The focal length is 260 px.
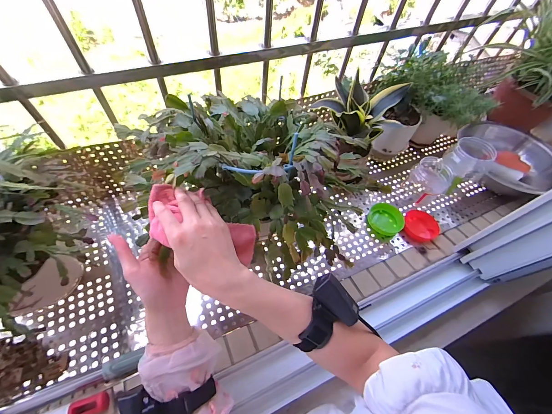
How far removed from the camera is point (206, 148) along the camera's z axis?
1.190ft

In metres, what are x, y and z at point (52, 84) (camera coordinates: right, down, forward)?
(-0.413, -0.225, 0.476)

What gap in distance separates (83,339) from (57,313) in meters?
0.084

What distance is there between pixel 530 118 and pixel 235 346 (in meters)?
1.201

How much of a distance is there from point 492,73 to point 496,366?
123.7 centimetres

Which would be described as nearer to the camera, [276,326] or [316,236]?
[276,326]

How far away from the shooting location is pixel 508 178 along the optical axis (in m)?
0.790

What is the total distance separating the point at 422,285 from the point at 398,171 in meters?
0.385

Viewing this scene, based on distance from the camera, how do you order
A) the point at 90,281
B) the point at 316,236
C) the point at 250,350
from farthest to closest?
the point at 90,281 → the point at 250,350 → the point at 316,236

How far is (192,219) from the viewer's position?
1.095ft

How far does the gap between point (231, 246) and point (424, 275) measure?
463 millimetres

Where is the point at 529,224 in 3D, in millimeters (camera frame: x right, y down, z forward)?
(511, 35, 520)

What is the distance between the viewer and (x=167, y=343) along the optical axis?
35.5 cm

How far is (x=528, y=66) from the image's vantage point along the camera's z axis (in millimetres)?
729

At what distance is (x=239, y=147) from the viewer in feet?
1.504

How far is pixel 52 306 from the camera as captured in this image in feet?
1.747

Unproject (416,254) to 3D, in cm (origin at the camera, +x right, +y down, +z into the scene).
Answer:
(35.1, 11.8, 64.6)

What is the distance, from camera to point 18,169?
0.370 metres

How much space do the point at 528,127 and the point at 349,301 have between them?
43.42 inches

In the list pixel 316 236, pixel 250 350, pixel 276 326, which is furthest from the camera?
pixel 250 350

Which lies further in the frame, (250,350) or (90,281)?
(90,281)

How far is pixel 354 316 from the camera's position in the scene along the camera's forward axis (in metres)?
0.345

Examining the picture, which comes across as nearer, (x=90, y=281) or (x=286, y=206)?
(x=286, y=206)
